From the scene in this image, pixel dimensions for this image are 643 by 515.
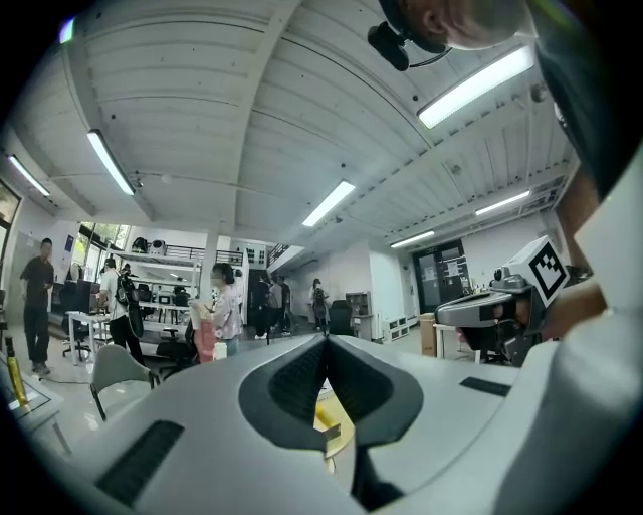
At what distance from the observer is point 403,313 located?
4206mm

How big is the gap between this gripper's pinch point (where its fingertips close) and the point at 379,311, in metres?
4.081

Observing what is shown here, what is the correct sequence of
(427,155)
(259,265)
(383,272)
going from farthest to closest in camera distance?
(259,265), (383,272), (427,155)

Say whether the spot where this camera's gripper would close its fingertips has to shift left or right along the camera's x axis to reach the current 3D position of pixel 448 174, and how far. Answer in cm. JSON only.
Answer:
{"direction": "right", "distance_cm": 193.9}

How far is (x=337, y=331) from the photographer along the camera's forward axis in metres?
2.916

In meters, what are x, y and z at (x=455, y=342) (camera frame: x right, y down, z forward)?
(2.478, 1.589, 2.139)

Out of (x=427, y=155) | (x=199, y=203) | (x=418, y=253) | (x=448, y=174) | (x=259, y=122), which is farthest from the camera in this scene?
(x=418, y=253)

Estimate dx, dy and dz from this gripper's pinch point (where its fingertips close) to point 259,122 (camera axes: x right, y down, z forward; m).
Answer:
(-0.673, -1.451, 1.067)

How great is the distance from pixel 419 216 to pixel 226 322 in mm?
3991

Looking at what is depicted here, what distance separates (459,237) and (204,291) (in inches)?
275.26

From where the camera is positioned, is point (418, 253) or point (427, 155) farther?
point (418, 253)

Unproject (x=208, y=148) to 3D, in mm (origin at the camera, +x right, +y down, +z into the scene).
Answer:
(-1401, -1332, 1328)

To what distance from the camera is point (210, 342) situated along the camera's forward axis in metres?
1.935

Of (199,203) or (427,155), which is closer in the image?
(427,155)

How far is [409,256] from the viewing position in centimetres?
519.7

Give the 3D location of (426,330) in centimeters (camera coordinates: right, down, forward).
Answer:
(130.9, 92.5, 164.5)

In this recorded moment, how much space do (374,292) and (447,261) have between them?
2.951m

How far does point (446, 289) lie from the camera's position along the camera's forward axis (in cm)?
420.7

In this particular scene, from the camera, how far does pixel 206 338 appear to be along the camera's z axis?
193.9 centimetres

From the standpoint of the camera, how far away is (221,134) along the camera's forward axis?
1.205m

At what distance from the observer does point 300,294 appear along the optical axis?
640.2 centimetres

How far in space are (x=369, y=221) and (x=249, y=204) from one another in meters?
2.567

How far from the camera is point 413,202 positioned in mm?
2648

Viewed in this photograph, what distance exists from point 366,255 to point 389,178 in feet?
7.580

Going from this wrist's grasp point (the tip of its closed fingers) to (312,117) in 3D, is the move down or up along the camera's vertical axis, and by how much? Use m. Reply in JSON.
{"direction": "up", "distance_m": 1.468}

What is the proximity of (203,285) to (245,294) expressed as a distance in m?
2.352
